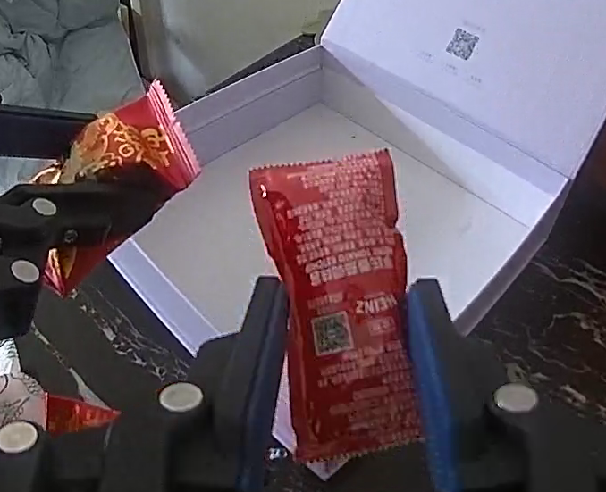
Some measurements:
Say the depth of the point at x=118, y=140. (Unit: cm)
15.1 centimeters
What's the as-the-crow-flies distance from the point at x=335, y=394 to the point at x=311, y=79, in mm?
351 millimeters
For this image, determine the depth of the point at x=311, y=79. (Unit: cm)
43.0 centimeters
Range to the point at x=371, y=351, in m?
0.122 meters
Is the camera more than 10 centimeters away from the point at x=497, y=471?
No
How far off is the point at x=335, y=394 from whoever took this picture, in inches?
4.8 inches
